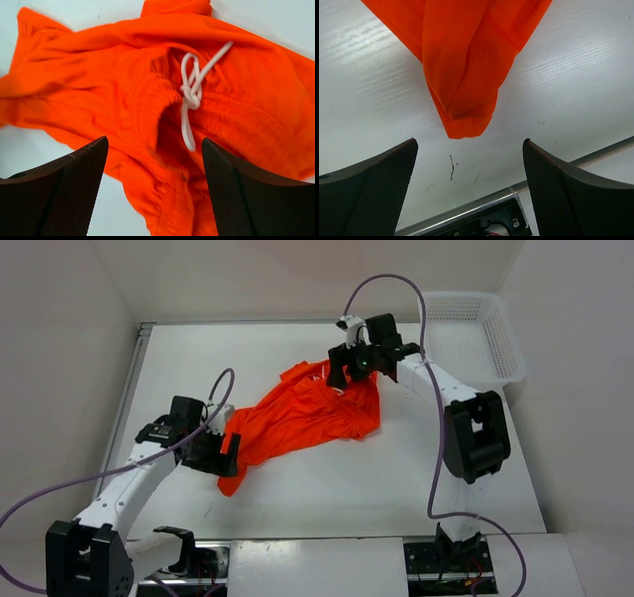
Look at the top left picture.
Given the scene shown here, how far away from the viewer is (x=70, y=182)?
0.089 meters

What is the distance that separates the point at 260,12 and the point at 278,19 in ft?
0.074

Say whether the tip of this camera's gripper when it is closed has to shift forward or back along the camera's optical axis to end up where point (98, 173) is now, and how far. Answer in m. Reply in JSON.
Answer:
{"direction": "back", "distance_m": 0.022}

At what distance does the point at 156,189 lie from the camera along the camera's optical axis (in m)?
0.249

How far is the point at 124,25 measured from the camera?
0.228 m

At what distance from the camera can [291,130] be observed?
0.202m

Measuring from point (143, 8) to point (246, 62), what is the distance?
0.512 feet

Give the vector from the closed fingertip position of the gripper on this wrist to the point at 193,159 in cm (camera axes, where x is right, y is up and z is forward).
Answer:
(4.3, -3.2, 7.9)

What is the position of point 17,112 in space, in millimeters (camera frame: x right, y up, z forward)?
(-248, 6, 328)

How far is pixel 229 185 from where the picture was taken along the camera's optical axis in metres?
0.087

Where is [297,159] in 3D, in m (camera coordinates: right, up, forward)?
(0.145, -0.046, 0.203)

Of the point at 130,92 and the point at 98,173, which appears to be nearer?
the point at 98,173

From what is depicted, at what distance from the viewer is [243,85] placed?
215 millimetres

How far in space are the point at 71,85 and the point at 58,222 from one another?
0.806 feet

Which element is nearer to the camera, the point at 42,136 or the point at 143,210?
the point at 143,210

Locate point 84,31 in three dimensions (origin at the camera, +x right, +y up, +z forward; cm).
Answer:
(-10.4, 11.4, 25.6)

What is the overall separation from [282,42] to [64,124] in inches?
12.80

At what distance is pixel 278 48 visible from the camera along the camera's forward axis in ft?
0.639

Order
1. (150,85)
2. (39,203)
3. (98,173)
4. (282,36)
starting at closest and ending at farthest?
1. (39,203)
2. (98,173)
3. (150,85)
4. (282,36)

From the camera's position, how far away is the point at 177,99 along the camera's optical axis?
186 millimetres

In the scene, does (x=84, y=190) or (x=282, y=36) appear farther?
(x=282, y=36)

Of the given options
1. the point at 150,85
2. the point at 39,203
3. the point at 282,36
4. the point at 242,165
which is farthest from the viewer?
the point at 282,36

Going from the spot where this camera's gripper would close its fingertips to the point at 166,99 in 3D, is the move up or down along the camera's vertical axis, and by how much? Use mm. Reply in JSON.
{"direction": "up", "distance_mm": 35}

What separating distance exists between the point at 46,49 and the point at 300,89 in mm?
333

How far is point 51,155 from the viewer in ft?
1.078

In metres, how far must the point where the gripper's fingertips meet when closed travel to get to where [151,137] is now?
0.039

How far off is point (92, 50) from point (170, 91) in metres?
0.148
